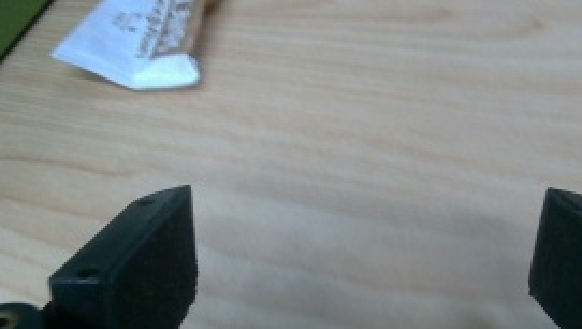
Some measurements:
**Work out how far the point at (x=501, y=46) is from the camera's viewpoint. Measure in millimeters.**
164 mm from the camera.

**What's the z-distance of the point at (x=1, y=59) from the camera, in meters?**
The point at (x=1, y=59) sits about 0.184 m away.

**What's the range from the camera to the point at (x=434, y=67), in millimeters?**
Somewhere near 161 mm.

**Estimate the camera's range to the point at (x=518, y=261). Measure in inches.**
About 4.6 in from the camera.

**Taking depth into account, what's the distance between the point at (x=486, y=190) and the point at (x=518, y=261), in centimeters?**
Looks like 2.2 cm.

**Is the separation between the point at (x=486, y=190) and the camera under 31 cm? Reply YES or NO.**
YES.

